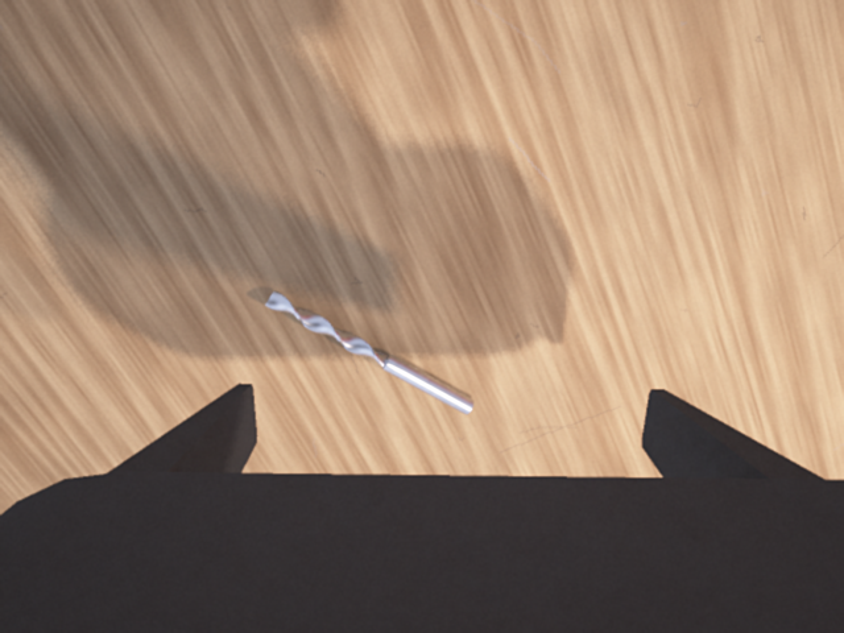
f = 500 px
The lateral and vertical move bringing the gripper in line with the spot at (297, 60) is 46 mm to the left and 97 mm up.
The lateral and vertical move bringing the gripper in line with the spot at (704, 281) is 97 mm to the right and 25 mm up.
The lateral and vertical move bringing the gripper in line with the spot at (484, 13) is 12 mm to the right and 111 mm up.
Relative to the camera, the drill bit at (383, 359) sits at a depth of 181 mm.
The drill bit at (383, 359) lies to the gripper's left.
